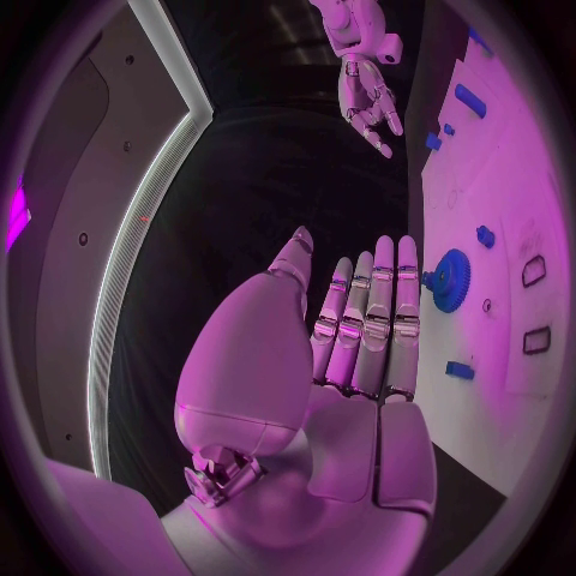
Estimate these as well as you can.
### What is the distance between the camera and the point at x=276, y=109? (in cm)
Around 86.3 cm.

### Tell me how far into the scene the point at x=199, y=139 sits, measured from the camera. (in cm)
Around 98.5 cm.

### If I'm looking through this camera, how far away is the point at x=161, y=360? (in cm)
Around 58.3 cm.

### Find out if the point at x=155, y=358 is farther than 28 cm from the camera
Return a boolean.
True

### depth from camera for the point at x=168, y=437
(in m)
Around 0.485 m.

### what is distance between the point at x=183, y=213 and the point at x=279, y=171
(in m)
Around 0.584 m.

